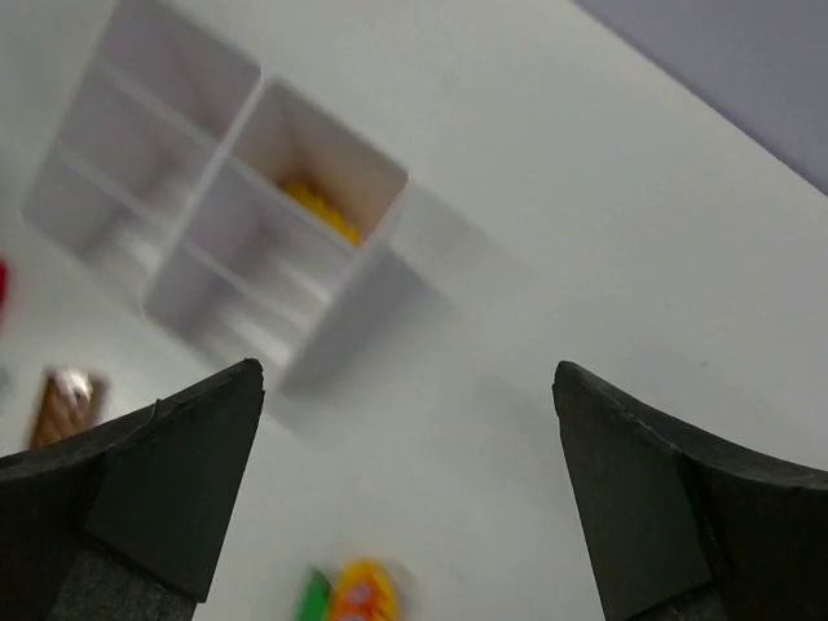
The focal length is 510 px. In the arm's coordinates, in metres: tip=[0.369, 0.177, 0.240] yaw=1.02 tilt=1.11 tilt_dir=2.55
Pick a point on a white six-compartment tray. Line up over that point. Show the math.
White six-compartment tray: pixel (176, 148)
Spot straight below the gripper: (392, 406)
Gap right in the image ~ -0.152 m
Gap up in the image ~ 0.169 m
Image right, in the arm's axes = (cos(yaw), sin(yaw)) = (cos(1.02), sin(1.02)) = (0.523, 0.852)
Image up, in the arm's axes = (-sin(yaw), cos(yaw)) = (-0.852, 0.523)
Move = gap right * image right + gap up * image up = -0.152 * (0.523, 0.852) + 0.169 * (-0.852, 0.523) = (-0.223, -0.041) m
New position = tip + move = (0.369, 0.177) + (-0.223, -0.041) = (0.146, 0.136) m
Length of the move = sqrt((-0.223)**2 + (-0.041)**2) = 0.227 m
Already lined up (within 0.02 m)? 0.227 >= 0.02, so no
